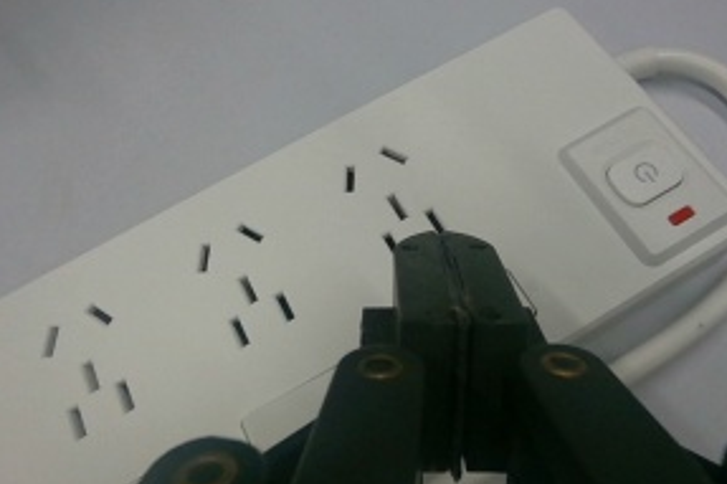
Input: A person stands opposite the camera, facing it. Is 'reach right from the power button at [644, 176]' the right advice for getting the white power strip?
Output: yes
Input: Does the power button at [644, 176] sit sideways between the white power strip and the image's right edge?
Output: yes
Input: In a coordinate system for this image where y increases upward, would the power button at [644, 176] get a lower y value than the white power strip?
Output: no
